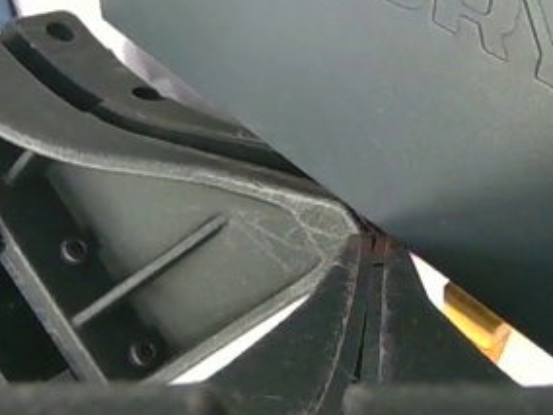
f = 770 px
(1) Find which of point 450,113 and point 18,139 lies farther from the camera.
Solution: point 18,139
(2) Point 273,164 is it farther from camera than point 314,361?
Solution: yes
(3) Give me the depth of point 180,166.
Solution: 168 millimetres
